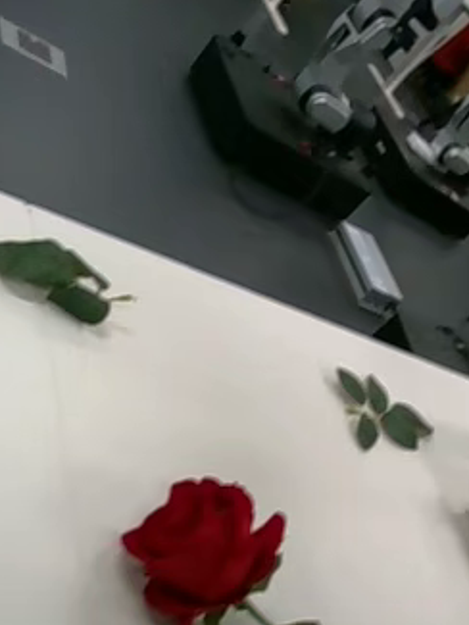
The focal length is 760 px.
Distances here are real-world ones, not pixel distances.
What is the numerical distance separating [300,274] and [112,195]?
0.745 metres

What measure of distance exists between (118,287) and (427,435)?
1.257 feet

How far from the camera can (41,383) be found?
502 mm

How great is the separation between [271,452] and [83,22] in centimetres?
261.5

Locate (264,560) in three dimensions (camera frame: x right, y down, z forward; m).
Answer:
(0.017, 0.147, 0.432)

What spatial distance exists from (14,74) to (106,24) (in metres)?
0.795

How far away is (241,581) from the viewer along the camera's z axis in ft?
1.365

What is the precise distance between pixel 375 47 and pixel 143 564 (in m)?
2.730

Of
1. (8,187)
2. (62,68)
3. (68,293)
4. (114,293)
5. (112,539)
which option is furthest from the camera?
(62,68)

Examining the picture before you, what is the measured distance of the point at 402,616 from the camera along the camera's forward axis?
57.4 centimetres

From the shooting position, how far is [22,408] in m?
0.476

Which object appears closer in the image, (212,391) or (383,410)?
(212,391)

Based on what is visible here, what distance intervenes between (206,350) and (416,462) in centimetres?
26.4

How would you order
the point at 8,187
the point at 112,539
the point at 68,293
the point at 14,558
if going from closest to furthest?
the point at 14,558
the point at 112,539
the point at 68,293
the point at 8,187

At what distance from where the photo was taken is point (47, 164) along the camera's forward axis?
2139 millimetres

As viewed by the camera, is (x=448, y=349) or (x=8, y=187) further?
(x=448, y=349)

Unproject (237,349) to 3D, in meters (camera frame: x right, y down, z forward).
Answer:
(0.003, 0.034, 0.680)

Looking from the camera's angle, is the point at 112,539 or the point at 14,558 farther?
the point at 112,539

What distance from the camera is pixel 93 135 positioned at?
2.400m

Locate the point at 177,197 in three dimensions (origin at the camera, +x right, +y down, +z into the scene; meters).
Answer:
(-0.177, -0.356, 2.481)

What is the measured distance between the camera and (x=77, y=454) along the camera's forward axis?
0.479 metres

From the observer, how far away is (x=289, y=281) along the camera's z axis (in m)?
2.576

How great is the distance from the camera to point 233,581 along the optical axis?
40.9 cm
